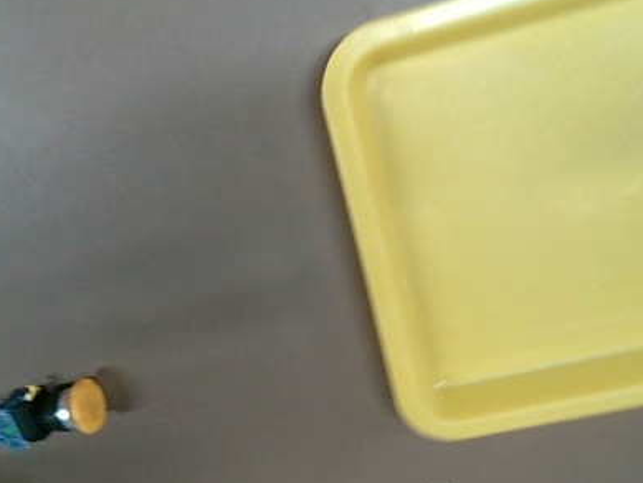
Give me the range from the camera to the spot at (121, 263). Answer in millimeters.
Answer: Somewhere near 416 millimeters.
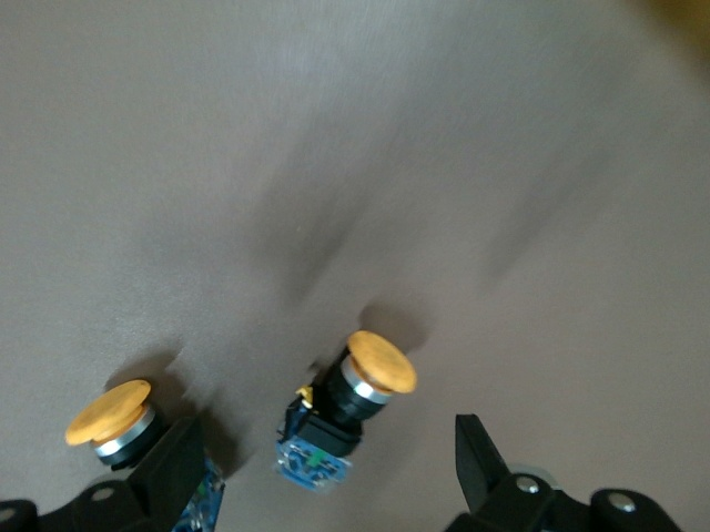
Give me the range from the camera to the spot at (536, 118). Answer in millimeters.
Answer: Somewhere near 198 millimeters.
